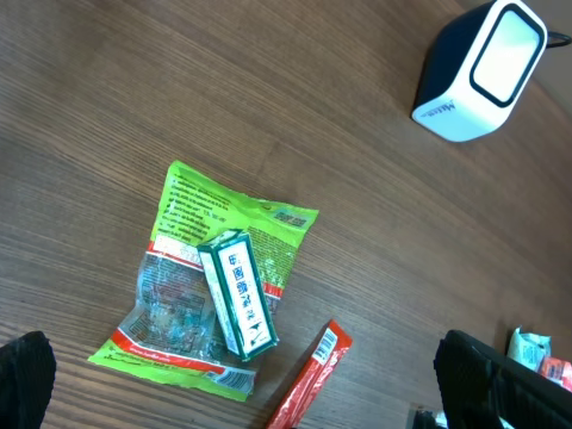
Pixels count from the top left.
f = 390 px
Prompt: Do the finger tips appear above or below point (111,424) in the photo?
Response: In the photo, the finger tips are above point (111,424).

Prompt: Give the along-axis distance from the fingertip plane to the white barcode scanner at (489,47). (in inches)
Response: The white barcode scanner at (489,47): 13.2 inches.

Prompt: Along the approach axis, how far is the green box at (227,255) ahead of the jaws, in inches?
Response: 6.8 inches in the pointing direction.

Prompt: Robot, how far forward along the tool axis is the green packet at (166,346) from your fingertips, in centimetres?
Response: Around 14.0 centimetres forward.

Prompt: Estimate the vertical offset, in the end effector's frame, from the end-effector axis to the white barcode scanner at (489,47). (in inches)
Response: It's 2.2 inches up in the gripper's frame.

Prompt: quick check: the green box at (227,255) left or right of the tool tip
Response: Left, as far as I can tell.

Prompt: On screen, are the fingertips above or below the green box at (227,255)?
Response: The fingertips appear below the green box at (227,255) in the 2D image.

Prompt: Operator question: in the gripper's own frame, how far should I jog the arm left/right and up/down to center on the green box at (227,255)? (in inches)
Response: It's 0.6 inches left and 3.1 inches down in the gripper's frame.

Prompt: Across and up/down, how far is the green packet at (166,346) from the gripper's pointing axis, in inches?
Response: It's 2.3 inches left and 5.4 inches down.

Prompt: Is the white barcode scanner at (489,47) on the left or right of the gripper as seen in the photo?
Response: Pretty sure it's right.

